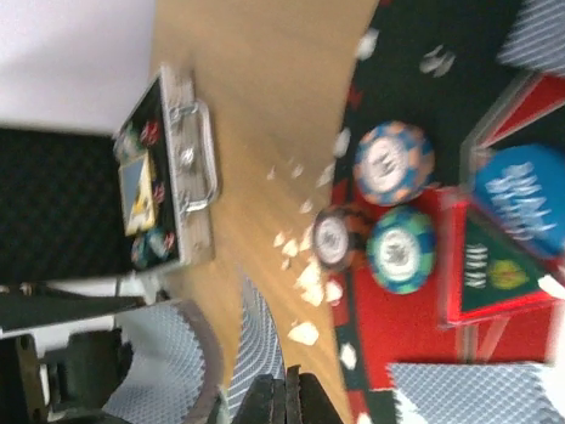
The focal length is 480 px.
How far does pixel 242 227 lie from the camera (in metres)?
0.423

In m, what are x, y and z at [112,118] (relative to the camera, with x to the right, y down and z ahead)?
(-0.244, -0.134, 0.688)

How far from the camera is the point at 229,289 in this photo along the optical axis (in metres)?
0.452

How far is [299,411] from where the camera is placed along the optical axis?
2.92 inches

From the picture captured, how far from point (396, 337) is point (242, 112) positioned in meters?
0.238

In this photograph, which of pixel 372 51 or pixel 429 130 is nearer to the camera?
pixel 429 130

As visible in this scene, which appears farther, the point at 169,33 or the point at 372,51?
the point at 169,33

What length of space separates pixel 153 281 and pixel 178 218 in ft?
0.743

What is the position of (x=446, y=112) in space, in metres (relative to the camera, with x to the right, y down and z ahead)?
(0.078, -0.047, 0.228)

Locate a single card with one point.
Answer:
(258,349)

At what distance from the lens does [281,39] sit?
1.161 ft

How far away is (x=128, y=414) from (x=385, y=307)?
0.478 ft

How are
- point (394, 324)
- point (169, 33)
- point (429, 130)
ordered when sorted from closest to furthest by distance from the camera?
1. point (429, 130)
2. point (394, 324)
3. point (169, 33)

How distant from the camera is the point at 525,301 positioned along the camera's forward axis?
0.631 feet

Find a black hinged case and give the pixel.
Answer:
(154, 173)

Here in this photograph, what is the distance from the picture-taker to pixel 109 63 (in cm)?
65.0

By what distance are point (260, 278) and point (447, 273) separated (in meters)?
0.198

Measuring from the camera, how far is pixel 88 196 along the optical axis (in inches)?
24.46

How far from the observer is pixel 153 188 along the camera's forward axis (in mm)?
570
